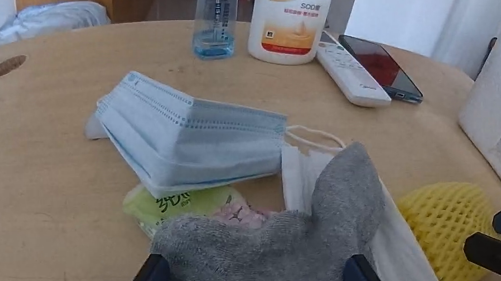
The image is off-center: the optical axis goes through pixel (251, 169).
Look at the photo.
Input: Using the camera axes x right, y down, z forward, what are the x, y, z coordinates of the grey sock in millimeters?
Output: (10, 31, 122)
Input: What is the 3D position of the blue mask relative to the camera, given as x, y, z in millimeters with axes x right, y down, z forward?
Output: (-30, -18, 129)
